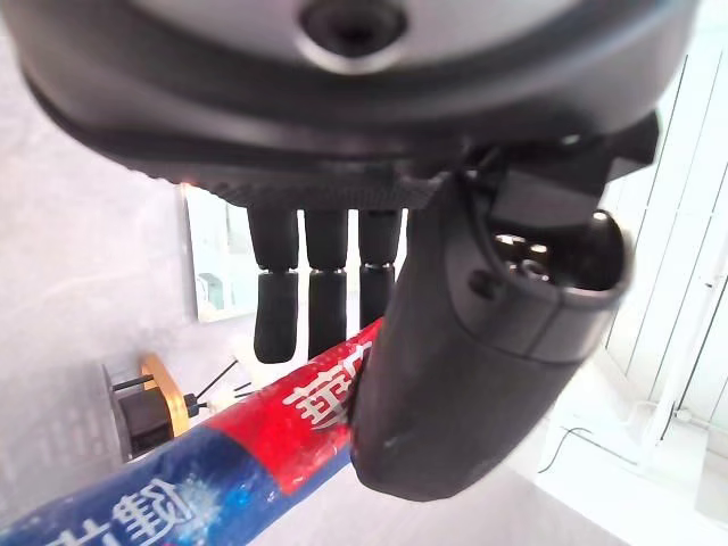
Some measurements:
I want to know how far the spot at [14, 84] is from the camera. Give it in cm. 25.7
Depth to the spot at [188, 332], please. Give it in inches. 15.9
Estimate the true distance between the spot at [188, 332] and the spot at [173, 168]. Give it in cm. 39.7
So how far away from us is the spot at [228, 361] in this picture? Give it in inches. 17.6
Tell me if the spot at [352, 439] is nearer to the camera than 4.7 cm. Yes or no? no
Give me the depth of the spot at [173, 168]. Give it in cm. 5.5
